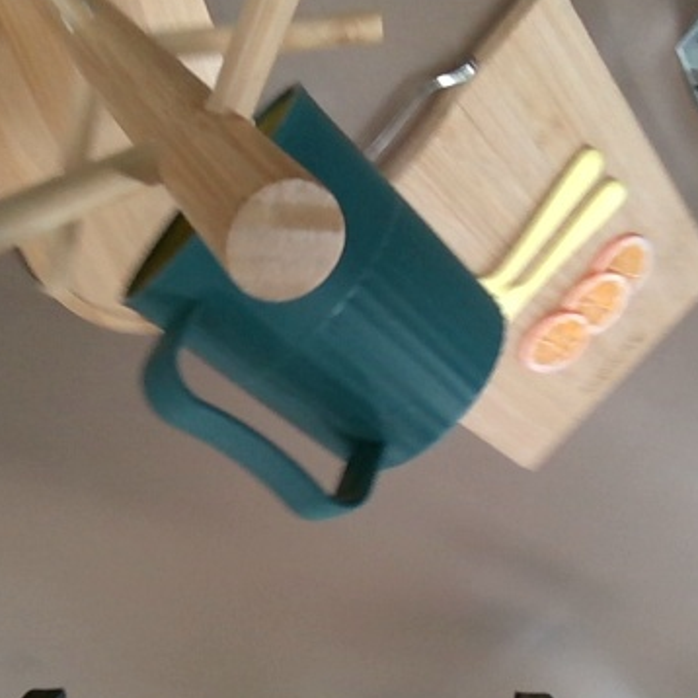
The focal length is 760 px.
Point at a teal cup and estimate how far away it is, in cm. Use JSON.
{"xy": [377, 359], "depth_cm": 21.2}
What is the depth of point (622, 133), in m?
0.514
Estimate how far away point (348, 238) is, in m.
0.190
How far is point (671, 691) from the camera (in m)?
1.336
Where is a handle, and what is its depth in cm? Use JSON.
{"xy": [168, 394], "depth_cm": 19.7}
